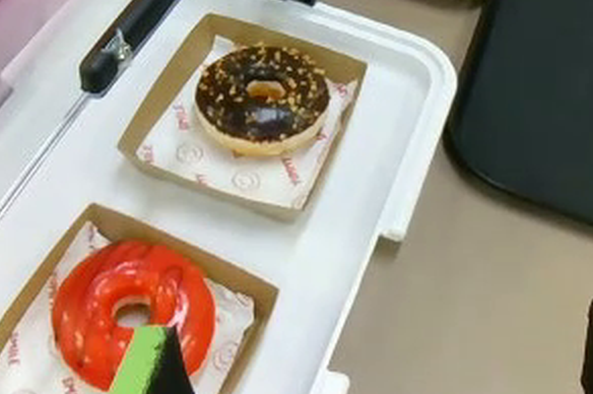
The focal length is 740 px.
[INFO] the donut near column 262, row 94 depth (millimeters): 513
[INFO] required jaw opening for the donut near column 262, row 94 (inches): 3.6
